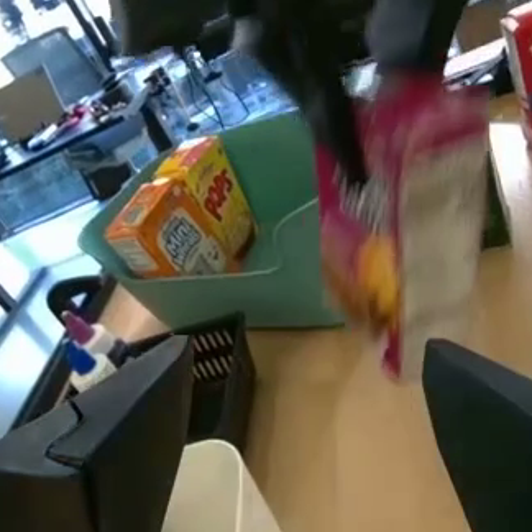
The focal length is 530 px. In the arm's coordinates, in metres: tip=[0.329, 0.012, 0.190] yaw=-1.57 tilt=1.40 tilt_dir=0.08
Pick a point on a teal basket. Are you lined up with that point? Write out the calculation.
Teal basket: pixel (276, 289)
Where the gripper would land, going straight down: below the picture
Gap right in the picture ≈ -0.054 m
Gap up in the picture ≈ 0.245 m
Picture right, in the arm's axes = (cos(yaw), sin(yaw)) = (cos(-1.57), sin(-1.57)) = (0.001, -1.000)
Picture up, in the arm's axes = (-sin(yaw), cos(yaw)) = (1.000, 0.001)
Move = gap right * picture right + gap up * picture up = -0.054 * (0.001, -1.000) + 0.245 * (1.000, 0.001) = (0.245, 0.054) m
New position = tip + move = (0.329, 0.012) + (0.245, 0.054) = (0.574, 0.066) m
Distance to move = sqrt(0.245^2 + 0.054^2) = 0.251 m
Lined up (within 0.02 m)? 0.251 >= 0.02, so no
